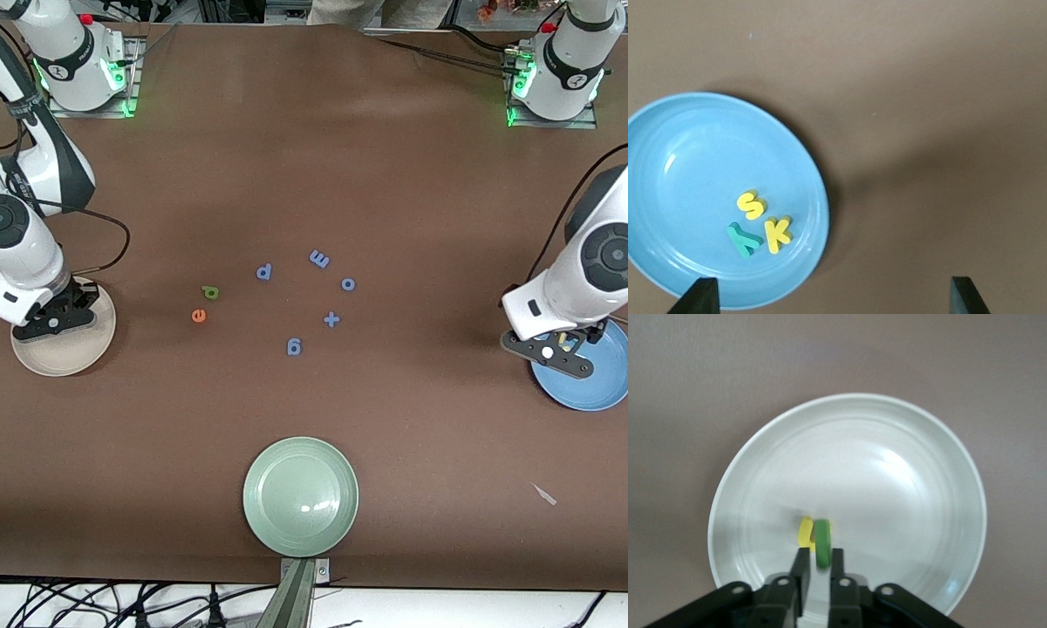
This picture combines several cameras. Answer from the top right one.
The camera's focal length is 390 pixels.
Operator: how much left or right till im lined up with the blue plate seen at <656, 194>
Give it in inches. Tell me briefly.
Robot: Just about 6.8 inches left.
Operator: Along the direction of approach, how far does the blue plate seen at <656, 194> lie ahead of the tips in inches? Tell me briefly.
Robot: 7.2 inches in the pointing direction.
